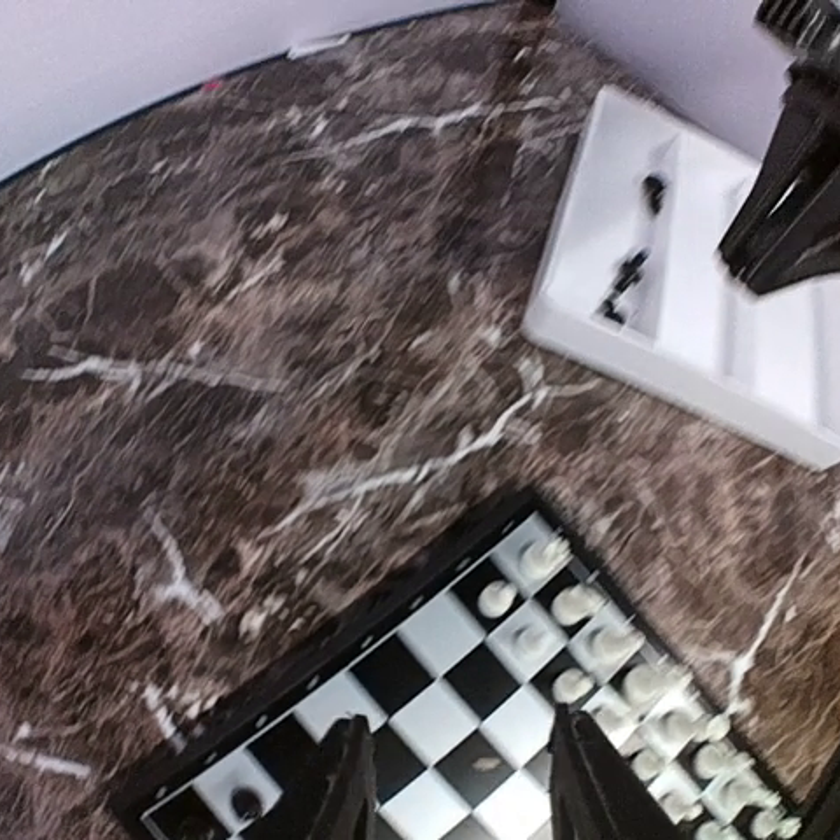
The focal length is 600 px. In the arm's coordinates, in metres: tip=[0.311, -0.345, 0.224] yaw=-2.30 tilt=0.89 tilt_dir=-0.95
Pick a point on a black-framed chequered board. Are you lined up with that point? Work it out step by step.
Black-framed chequered board: pixel (438, 672)
Spot straight below the gripper: (355, 705)
Gap right in the picture: about 0.039 m
Gap up in the picture: about 0.016 m
Picture right, in the arm's axes = (cos(yaw), sin(yaw)) = (cos(-2.30), sin(-2.30)) = (-0.666, -0.746)
Picture up, in the arm's axes = (-sin(yaw), cos(yaw)) = (0.746, -0.666)
Move = gap right * picture right + gap up * picture up = 0.039 * (-0.666, -0.746) + 0.016 * (0.746, -0.666) = (-0.014, -0.040) m
New position = tip + move = (0.311, -0.345) + (-0.014, -0.040) = (0.297, -0.385) m
Length of the move = sqrt((-0.014)^2 + (-0.040)^2) = 0.042 m
Lined up (within 0.02 m)? 0.042 >= 0.02, so no
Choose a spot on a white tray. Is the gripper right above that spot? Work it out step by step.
White tray: pixel (734, 336)
Spot straight below the gripper: (355, 705)
Gap right in the picture: about 0.272 m
Gap up in the picture: about 0.246 m
Picture right, in the arm's axes = (cos(yaw), sin(yaw)) = (cos(-2.30), sin(-2.30)) = (-0.666, -0.746)
Picture up, in the arm's axes = (-sin(yaw), cos(yaw)) = (0.746, -0.666)
Move = gap right * picture right + gap up * picture up = 0.272 * (-0.666, -0.746) + 0.246 * (0.746, -0.666) = (0.002, -0.367) m
New position = tip + move = (0.311, -0.345) + (0.002, -0.367) = (0.313, -0.712) m
Length of the move = sqrt(0.002^2 + (-0.367)^2) = 0.367 m
Lined up (within 0.02 m)? 0.367 >= 0.02, so no
